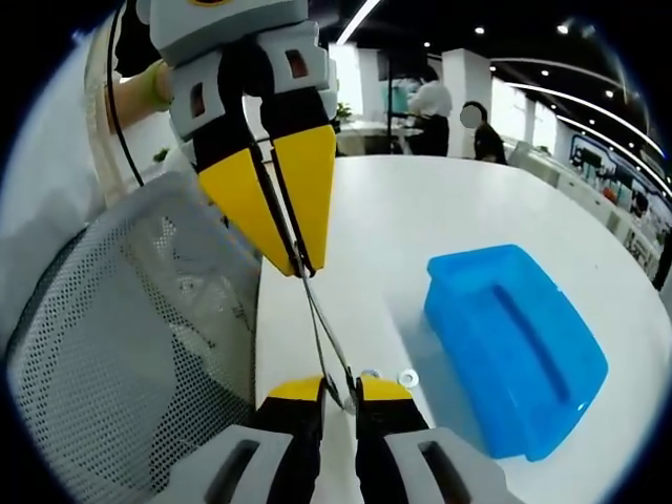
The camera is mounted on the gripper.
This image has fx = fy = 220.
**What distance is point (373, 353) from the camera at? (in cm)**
16.5 centimeters

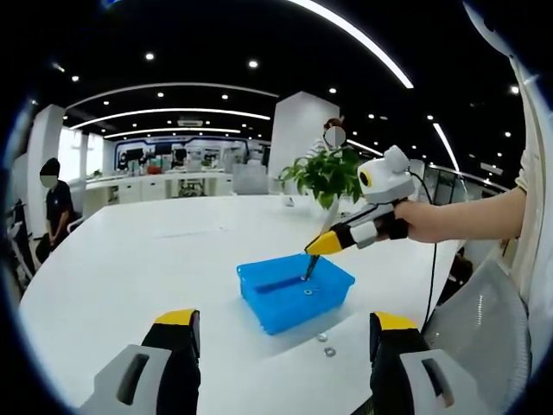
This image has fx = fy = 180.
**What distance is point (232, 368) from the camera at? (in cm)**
16.0 centimeters

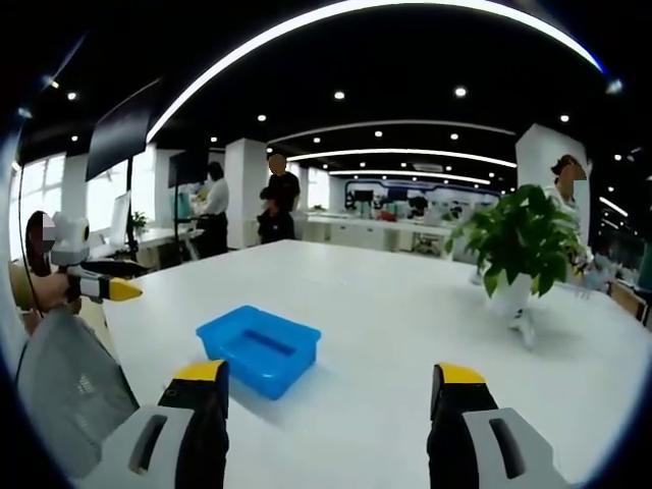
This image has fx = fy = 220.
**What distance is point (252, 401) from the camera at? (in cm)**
22.2 centimeters

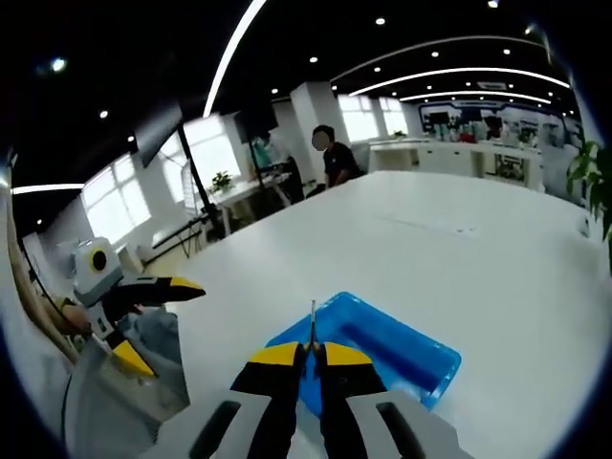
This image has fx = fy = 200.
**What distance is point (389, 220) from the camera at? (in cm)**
50.7 centimeters

